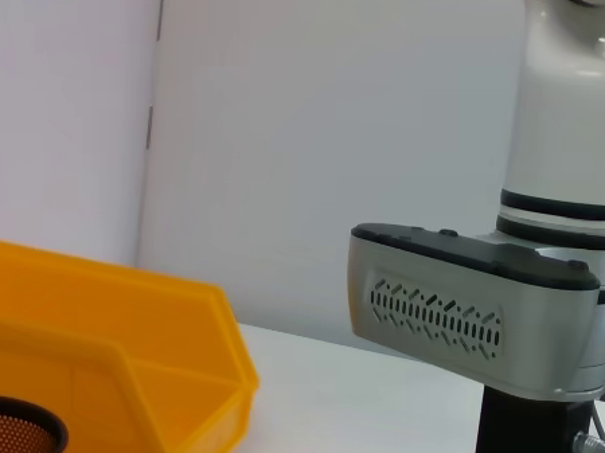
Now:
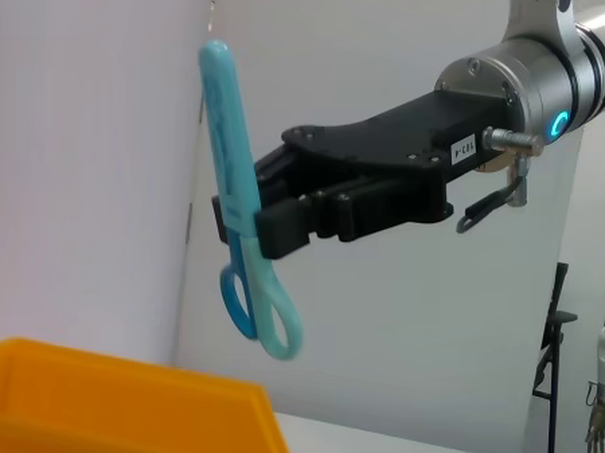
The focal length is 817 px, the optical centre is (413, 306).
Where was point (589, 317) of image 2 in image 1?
hidden
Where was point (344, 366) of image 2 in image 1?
[310, 278]
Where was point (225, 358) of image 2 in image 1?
[189, 268]
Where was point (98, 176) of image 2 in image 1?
[51, 71]
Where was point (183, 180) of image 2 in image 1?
[142, 82]
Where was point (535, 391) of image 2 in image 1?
hidden
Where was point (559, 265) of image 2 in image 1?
hidden
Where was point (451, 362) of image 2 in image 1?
hidden
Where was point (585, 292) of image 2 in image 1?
hidden
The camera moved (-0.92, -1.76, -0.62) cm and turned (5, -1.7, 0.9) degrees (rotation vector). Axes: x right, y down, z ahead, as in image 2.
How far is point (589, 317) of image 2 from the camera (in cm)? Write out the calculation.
In image 1: hidden, so can't triangulate
Depth by eye ≈ 279.7 cm
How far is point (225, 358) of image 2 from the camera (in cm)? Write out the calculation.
In image 1: (189, 268)
Lens distortion: small
Without the rotation = (189, 268) rotated by (-5, 1.7, -0.9) degrees = (215, 343)
Disparity in y = 343 - 358 = -15 px
Pixels from centre = 343 - 306 = 37 px
Depth = (focal length × move down - pixels from centre × move ahead) / disparity = (817 × (-1.76) - 37 × (-0.62)) / (-15) = (-1437.92 - (-22.94)) / (-15) = -1414.98 / (-15) = 94.3 cm
